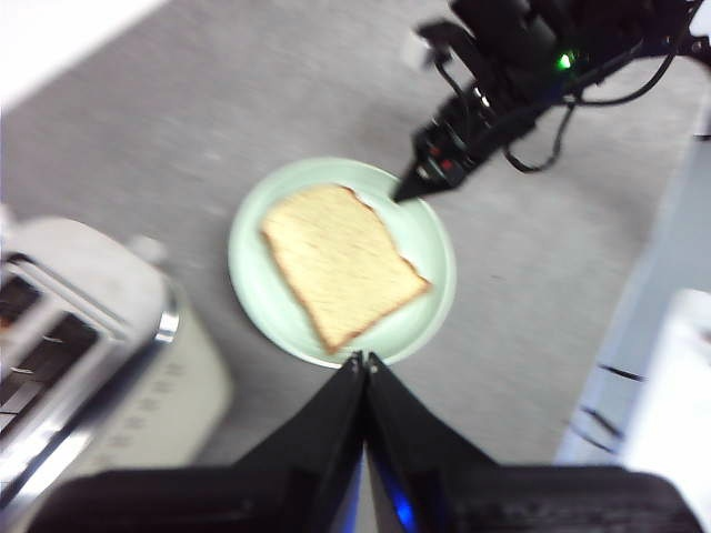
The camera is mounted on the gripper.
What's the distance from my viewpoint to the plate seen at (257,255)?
roughly 50.5 centimetres
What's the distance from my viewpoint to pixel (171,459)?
roughly 40.2 centimetres
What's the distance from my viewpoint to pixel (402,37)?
roughly 75.8 centimetres
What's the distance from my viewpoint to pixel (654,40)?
roughly 34.7 centimetres
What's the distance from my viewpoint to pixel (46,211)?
roughly 57.7 centimetres
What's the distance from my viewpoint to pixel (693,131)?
roughly 67.0 centimetres
